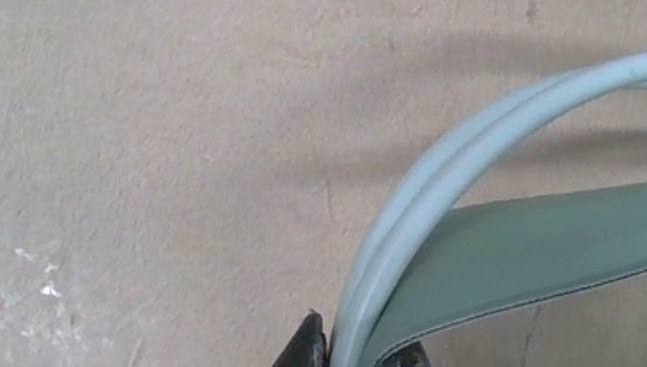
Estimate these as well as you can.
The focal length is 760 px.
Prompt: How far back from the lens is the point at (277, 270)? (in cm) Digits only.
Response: 20.6

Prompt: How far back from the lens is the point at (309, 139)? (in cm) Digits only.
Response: 21.5

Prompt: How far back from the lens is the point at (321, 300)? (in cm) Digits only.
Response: 20.5

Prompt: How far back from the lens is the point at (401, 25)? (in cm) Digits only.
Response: 22.5

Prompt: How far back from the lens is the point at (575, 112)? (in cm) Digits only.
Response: 22.4

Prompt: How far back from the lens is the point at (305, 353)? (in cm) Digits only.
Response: 12.1

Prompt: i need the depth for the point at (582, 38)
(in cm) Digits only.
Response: 23.0

